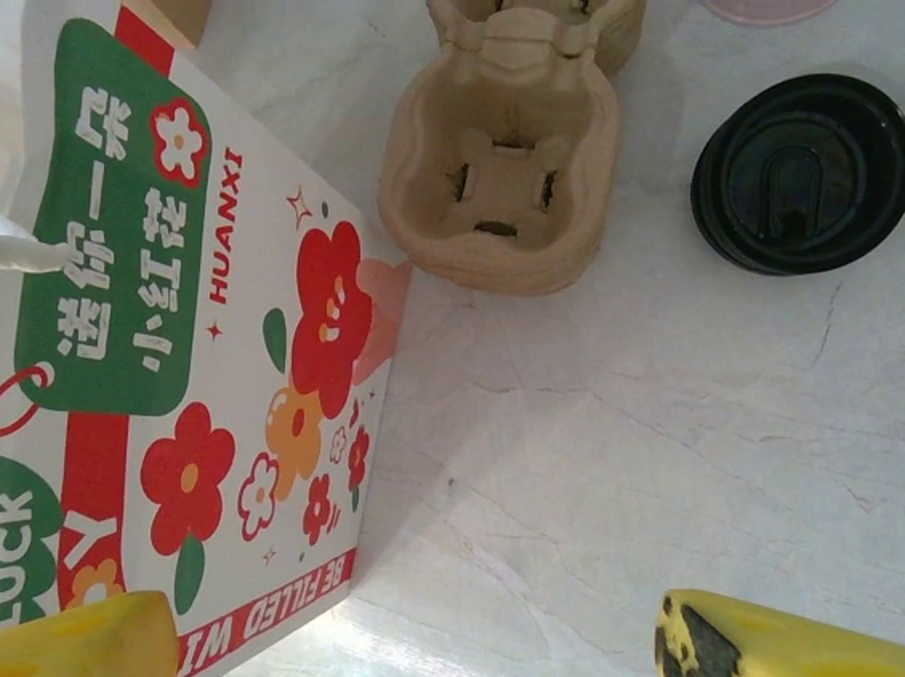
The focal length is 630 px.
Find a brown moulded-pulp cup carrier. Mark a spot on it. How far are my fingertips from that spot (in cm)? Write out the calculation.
Where the fingertips would meet: pixel (414, 623), depth ≈ 9.3 cm
Brown moulded-pulp cup carrier: pixel (498, 164), depth ≈ 33.1 cm
Forward = object depth − fingertip depth = 33.1 − 9.3 = 23.8 cm
Right of the fingertips ≈ 4.8 cm
Down from the fingertips ≈ -15.2 cm
Straight-line distance = √(forward² + right² + down²) = √(23.8² + 4.8² + (-15.2)²) = 28.6 cm
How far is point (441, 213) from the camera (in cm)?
32.8
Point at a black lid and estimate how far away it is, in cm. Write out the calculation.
Pixel: (804, 180)
Edge pixels: (739, 111), (875, 246)
Apparent span = √((875 − 739)² + (246 − 111)²) = 192 px
True span ≈ 8.9 cm
Depth = focal length × true span / apparent span = 630 × 8.9 / 192 = 29.2 cm
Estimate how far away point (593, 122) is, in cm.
28.1
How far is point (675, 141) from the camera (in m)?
0.35
